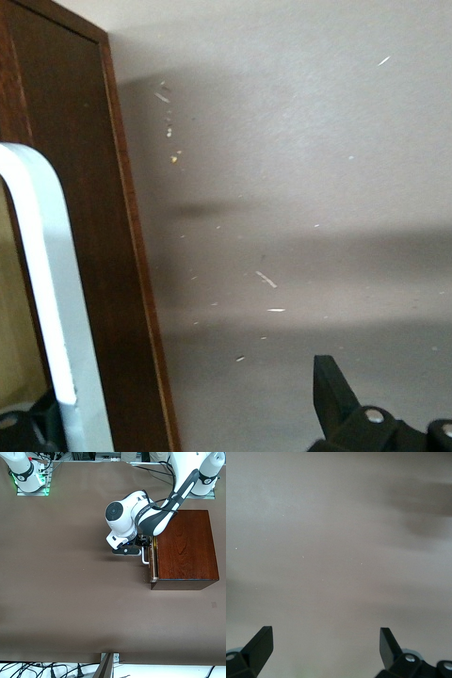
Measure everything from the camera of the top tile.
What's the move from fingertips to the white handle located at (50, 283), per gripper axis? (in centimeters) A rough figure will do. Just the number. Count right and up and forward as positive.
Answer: (-5, +5, -5)
